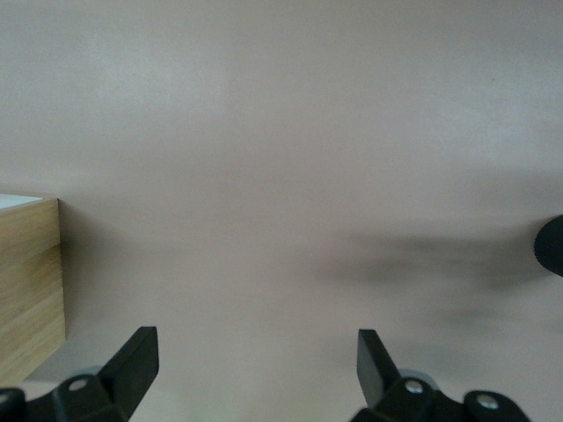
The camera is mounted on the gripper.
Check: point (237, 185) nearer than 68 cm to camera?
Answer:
Yes.
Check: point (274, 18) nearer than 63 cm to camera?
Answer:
Yes.
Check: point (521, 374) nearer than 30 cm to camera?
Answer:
No.
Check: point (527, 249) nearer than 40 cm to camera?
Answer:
No.
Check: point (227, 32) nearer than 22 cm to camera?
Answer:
No.
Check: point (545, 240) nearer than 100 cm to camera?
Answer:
Yes.
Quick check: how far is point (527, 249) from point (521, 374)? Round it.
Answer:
A string stretched from point (527, 249) to point (521, 374) would measure 22 cm.
